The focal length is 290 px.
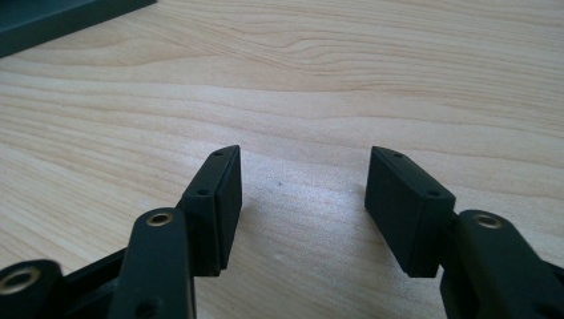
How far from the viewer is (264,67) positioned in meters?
0.149

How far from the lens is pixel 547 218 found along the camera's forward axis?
10.3 cm

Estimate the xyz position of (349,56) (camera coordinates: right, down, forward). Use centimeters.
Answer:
(3.5, -5.4, 14.9)

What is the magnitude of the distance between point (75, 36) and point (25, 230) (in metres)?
0.120

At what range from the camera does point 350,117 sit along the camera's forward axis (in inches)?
5.12

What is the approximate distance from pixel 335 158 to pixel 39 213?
123mm

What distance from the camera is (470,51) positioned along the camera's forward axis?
0.146 meters

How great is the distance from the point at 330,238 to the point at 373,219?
0.056 feet

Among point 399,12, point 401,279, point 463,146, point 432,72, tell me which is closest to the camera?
point 401,279

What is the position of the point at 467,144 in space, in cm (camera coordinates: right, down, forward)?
(7.8, -0.7, 12.0)

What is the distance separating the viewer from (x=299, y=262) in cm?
10.1

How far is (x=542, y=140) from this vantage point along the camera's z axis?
0.119 m

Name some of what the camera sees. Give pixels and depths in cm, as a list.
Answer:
- rack (60,16): 16.7 cm

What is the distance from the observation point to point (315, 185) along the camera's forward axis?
0.377ft

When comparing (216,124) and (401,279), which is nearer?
(401,279)

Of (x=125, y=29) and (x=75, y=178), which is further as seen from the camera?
(x=125, y=29)

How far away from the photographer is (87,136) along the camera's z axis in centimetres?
13.4

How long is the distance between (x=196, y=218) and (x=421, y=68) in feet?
0.425
